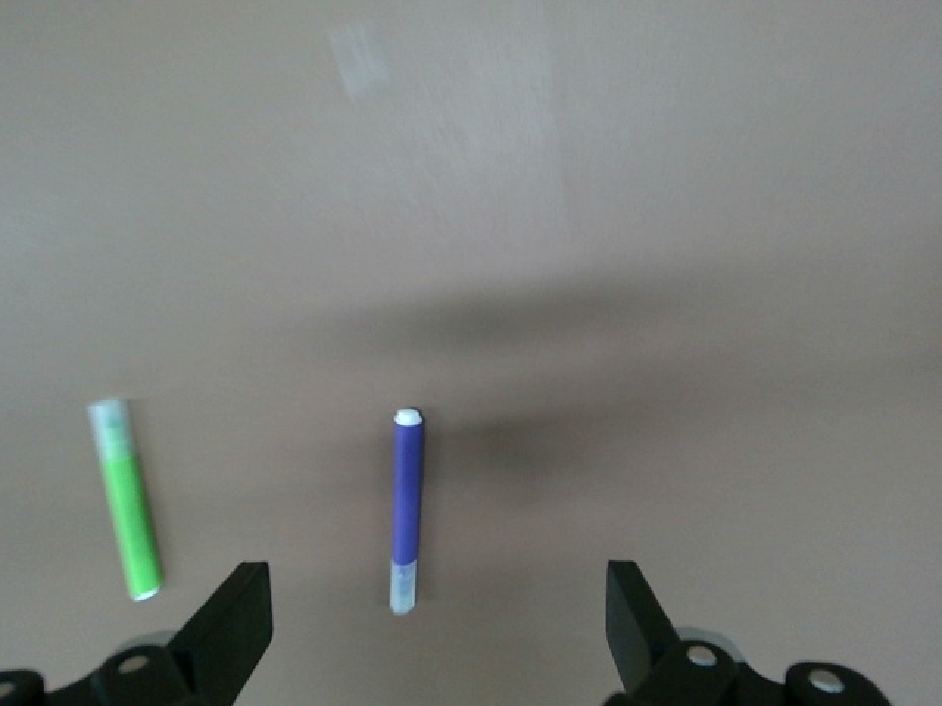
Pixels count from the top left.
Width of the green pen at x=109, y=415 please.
0.9 inches
